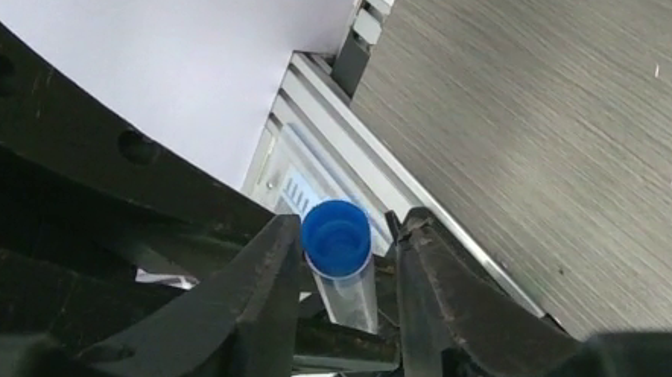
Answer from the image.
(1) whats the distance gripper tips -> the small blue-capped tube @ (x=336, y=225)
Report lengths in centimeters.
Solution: It's 2.5 cm.
